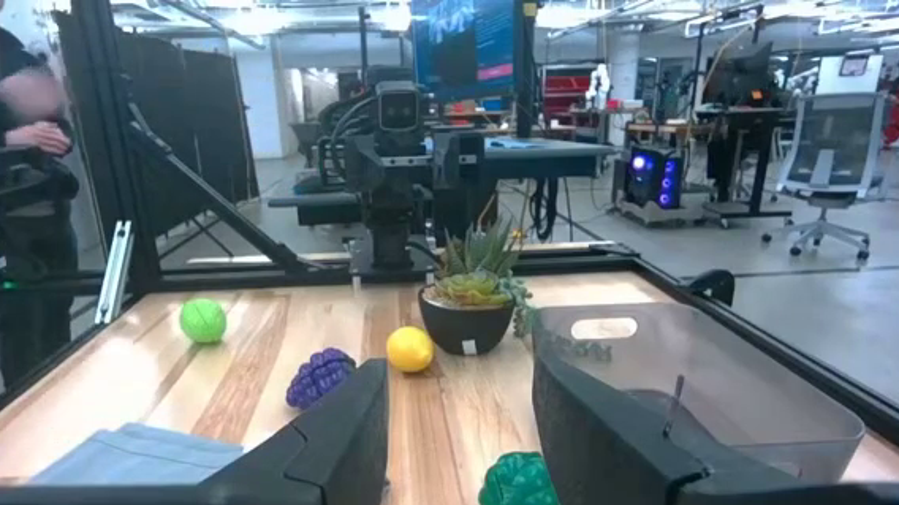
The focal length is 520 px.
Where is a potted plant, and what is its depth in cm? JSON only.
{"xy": [477, 298], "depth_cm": 50.3}
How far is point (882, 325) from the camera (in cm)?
254.4
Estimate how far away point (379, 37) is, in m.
4.246
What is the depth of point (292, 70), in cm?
434.5
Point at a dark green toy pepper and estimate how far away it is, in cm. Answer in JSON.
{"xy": [518, 501], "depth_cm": 28.8}
